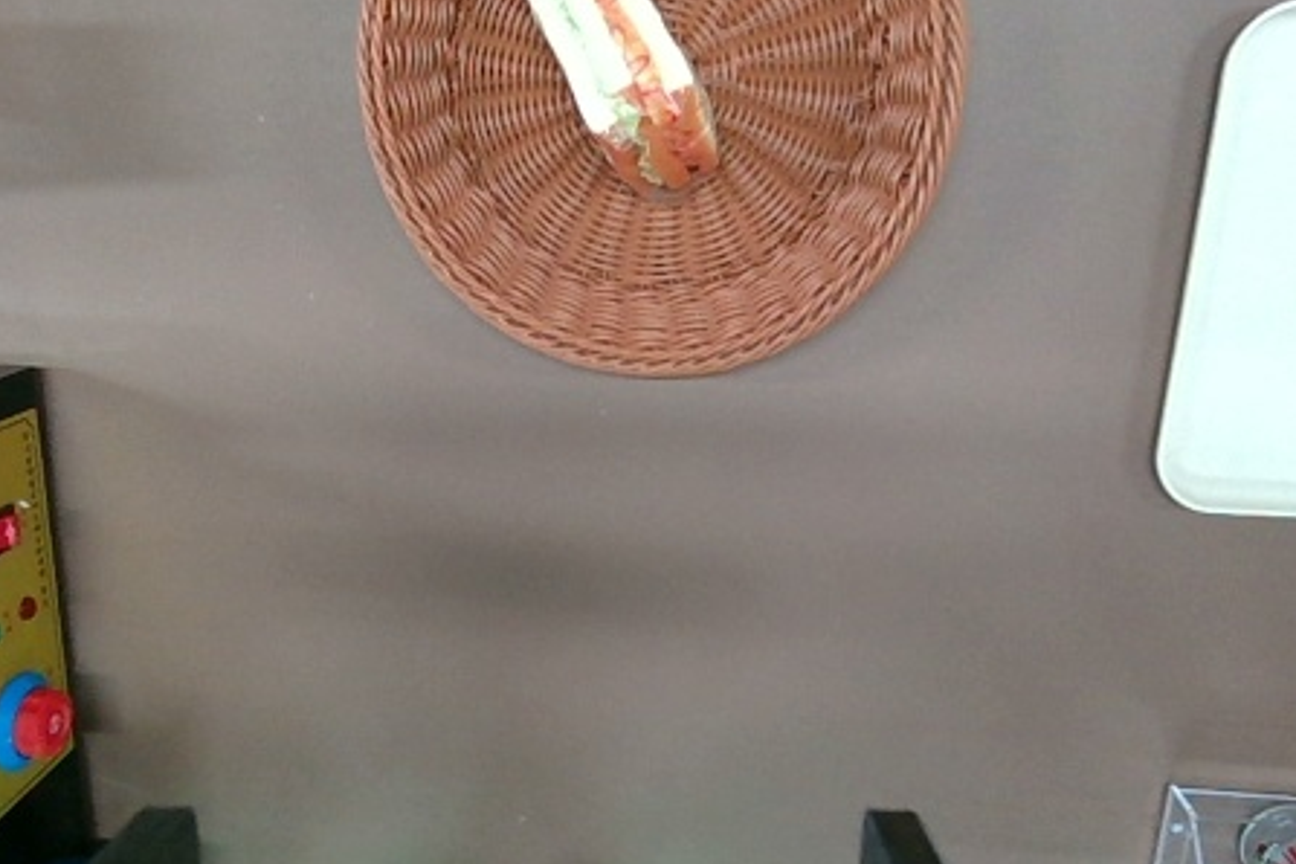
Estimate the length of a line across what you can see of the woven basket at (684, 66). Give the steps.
Actual size ~ 28.9 cm
Endpoints: (360, 66), (964, 66)
Size in pixels = 964 - 360 = 604 px
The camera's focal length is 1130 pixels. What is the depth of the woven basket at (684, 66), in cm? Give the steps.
Distance from the camera = focal length * actual size / size in pixels = 1130 * 28.9 / 604 = 54.1 cm
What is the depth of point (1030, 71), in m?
0.57
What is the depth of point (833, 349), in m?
0.62
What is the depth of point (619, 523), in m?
0.66
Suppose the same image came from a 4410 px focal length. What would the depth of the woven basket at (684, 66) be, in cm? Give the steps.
Distance from the camera = focal length * actual size / size in pixels = 4410 * 28.9 / 604 = 211.0 cm
